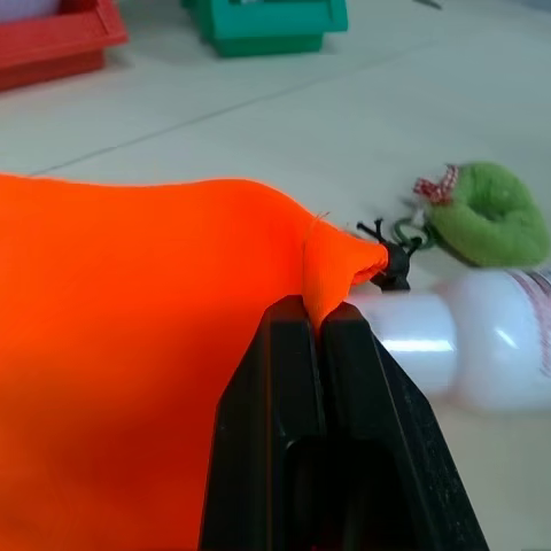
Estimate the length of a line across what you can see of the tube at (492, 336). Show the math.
Physical span ≈ 4.3 cm
Opposite edges: (490, 270), (495, 410)
Span in the image = √((495 − 490)² + (410 − 270)²) = 140 px
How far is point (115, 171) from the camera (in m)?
0.257
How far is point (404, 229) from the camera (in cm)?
23.3
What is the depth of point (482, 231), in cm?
21.3
